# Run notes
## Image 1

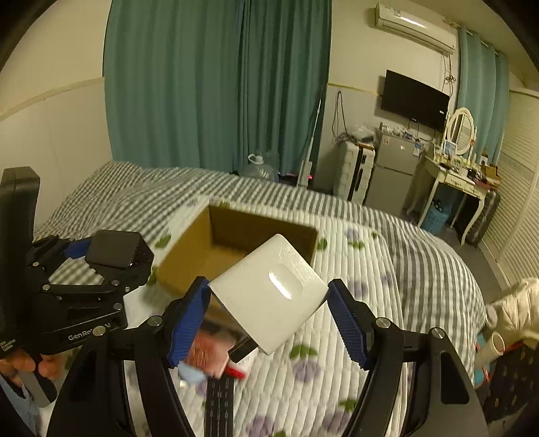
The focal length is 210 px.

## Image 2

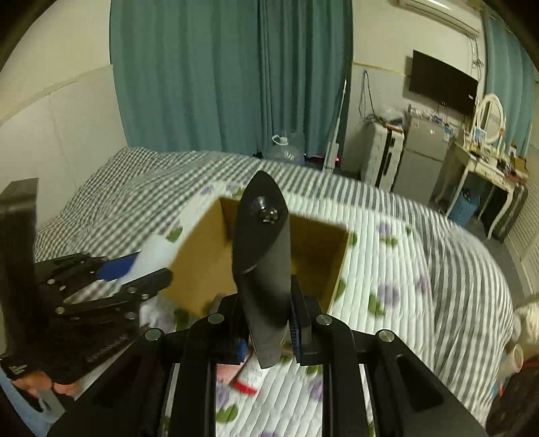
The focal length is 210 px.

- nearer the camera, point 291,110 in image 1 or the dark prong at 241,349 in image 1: the dark prong at 241,349 in image 1
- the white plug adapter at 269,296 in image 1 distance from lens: 3.9 inches
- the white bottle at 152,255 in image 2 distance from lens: 6.6 inches
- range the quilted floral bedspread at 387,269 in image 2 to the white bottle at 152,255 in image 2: 15.0 inches
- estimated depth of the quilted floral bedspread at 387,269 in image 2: 13.6 inches
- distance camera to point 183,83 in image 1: 44.2 inches
